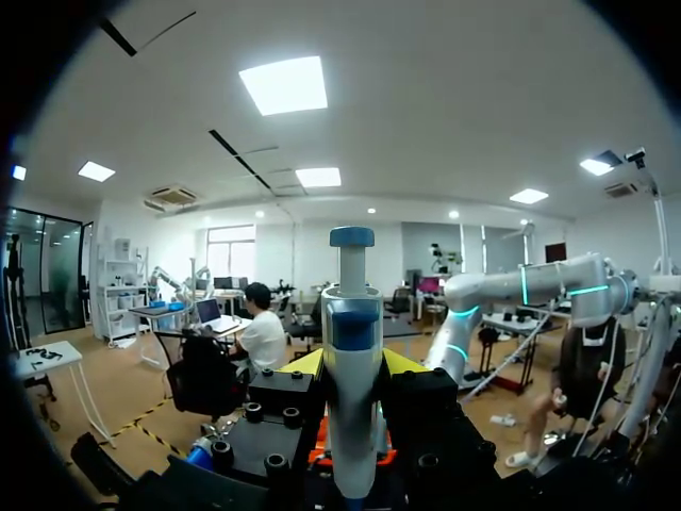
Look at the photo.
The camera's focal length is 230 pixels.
1. How far away does the spot at pixel column 208, row 116 sit from the point where this was shot, in feet? Format: JSON
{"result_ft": 4.6}
2. How far away does the spot at pixel column 521, row 144 sit from the point where this was shot, in feet? Format: JSON
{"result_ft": 5.6}
3. How far away does the spot at pixel column 345, row 163 sit from the point where this was shot, in feet? Format: JSON
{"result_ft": 8.9}
4. How far away does the spot at pixel column 437, row 268 sit from the point where this was shot, in feet? Format: JSON
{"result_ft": 7.6}
5. How far away does the spot at pixel column 443, row 132 sit from the point where this was shot, in feet? Format: JSON
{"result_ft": 6.2}
6. How far away does the spot at pixel column 425, row 339 sit from the point where this was shot, in feet? Format: JSON
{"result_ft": 13.2}
